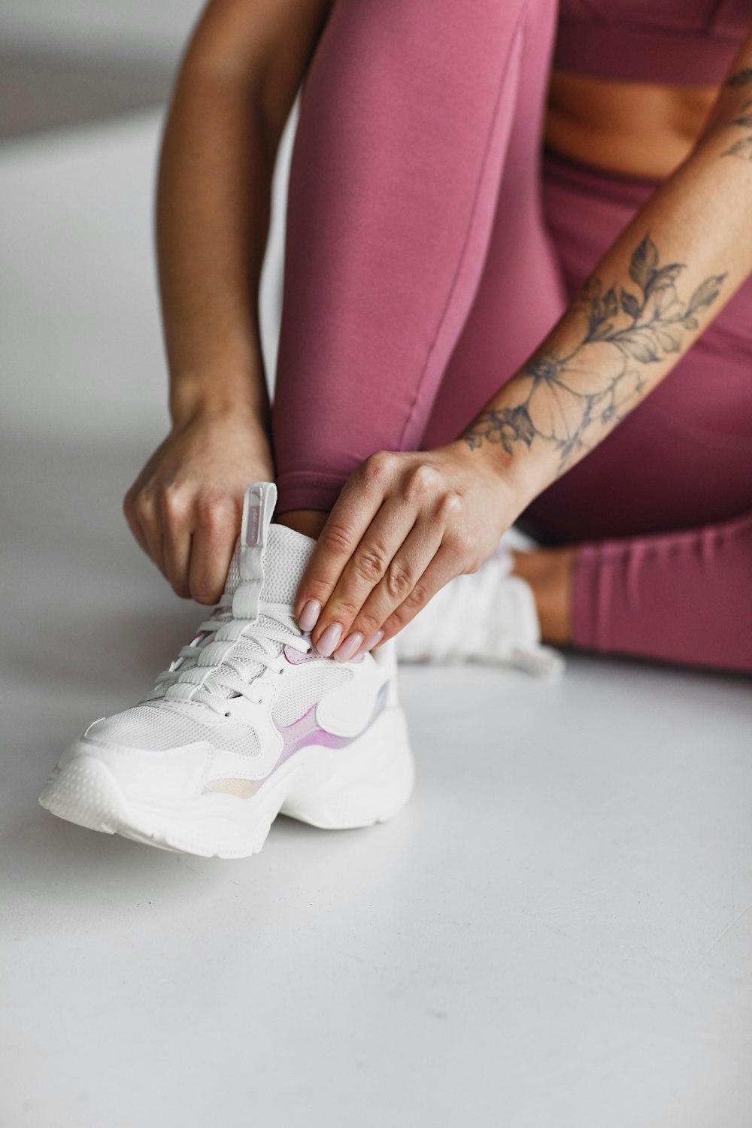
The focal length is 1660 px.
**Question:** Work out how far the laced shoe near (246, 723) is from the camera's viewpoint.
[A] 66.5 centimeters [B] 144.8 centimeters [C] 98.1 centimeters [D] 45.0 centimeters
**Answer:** C

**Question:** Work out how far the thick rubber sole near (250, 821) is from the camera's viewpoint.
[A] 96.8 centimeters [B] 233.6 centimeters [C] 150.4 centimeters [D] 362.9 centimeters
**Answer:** A

